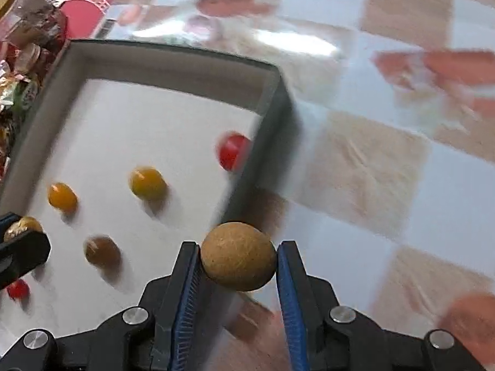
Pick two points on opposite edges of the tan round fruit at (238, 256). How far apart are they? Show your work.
True size ≈ 2.3 cm
Edge pixels: (224, 285), (253, 227)
Apparent size = √((253 − 224)² + (285 − 227)²) = 65 px
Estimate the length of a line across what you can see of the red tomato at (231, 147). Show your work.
True size ≈ 2.1 cm
Edge pixels: (220, 164), (241, 134)
Apparent size = √((241 − 220)² + (164 − 134)²) = 37 px
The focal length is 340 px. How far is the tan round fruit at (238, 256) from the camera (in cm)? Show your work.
Distance = focal length × true size ÷ apparent size = 340 × 2.3 ÷ 65 = 12.0 cm
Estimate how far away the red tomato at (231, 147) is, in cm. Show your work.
Distance = focal length × true size ÷ apparent size = 340 × 2.1 ÷ 37 = 19.3 cm
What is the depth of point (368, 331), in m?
0.071
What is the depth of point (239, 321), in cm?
18.3
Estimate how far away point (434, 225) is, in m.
0.160
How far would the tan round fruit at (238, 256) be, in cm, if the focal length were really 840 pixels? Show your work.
Distance = focal length × true size ÷ apparent size = 840 × 2.3 ÷ 65 = 29.7 cm
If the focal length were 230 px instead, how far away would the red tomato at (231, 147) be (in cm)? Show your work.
Distance = focal length × true size ÷ apparent size = 230 × 2.1 ÷ 37 = 13.1 cm
